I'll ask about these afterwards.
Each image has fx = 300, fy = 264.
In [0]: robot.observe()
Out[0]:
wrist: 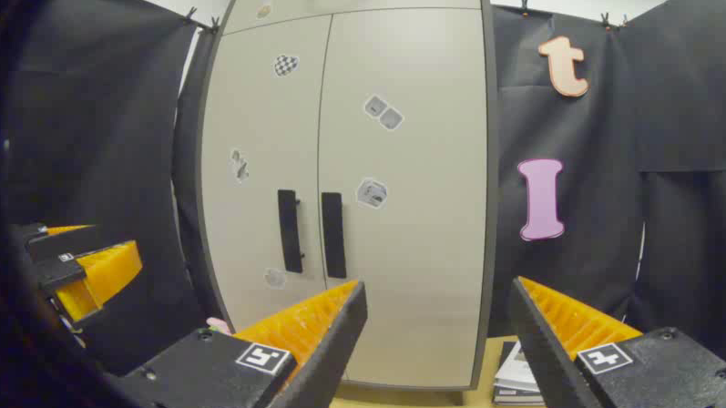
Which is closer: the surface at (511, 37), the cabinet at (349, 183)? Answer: The cabinet at (349, 183) is closer.
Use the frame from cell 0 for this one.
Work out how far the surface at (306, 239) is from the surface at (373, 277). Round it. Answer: Somewhere around 13 cm.
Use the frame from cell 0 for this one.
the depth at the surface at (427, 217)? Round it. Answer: The surface at (427, 217) sits about 41 cm away.
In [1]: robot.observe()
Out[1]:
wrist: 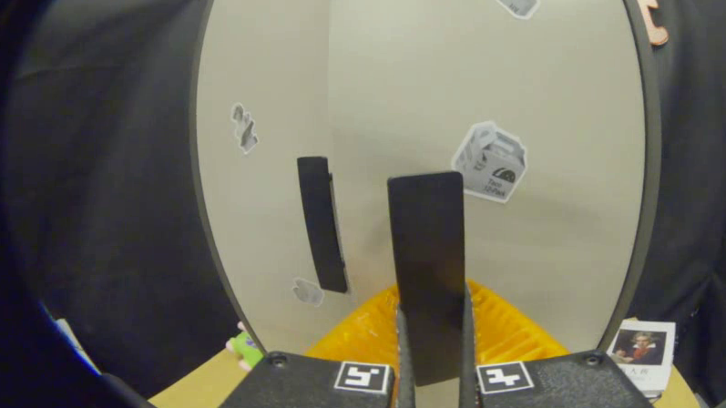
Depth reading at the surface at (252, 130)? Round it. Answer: The camera is 30 cm from the surface at (252, 130).
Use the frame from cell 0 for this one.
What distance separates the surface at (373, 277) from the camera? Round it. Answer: It's roughly 45 cm from the lens.
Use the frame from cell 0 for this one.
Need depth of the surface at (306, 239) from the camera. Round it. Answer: The surface at (306, 239) sits about 47 cm away.
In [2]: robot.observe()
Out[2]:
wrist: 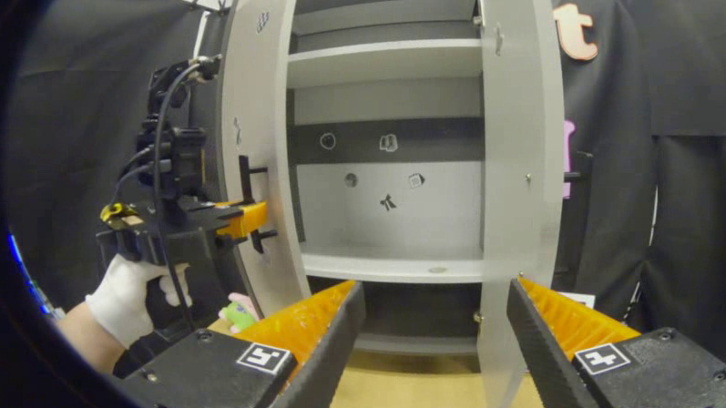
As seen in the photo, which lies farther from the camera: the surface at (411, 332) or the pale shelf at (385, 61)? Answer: The more distant is the surface at (411, 332).
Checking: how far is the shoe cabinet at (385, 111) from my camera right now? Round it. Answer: Maybe 74 cm.
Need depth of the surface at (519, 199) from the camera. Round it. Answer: Roughly 24 cm from the viewpoint.
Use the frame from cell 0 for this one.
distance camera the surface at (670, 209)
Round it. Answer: Estimated at 58 cm.
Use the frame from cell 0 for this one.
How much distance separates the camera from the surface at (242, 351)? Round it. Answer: Maybe 8 cm.
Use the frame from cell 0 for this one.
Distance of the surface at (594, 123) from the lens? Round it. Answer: The surface at (594, 123) sits about 76 cm away.
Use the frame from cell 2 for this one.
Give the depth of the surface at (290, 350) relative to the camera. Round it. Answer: It's 9 cm away.
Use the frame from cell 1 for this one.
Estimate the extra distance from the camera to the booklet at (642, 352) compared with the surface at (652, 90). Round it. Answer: Roughly 19 cm farther from the camera.
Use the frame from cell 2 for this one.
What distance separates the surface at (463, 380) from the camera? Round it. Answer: Its depth is about 61 cm.
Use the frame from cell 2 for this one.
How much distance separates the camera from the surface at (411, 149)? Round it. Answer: Roughly 75 cm.
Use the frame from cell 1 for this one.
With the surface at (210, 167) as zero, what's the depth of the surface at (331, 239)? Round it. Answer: I'd say -8 cm.
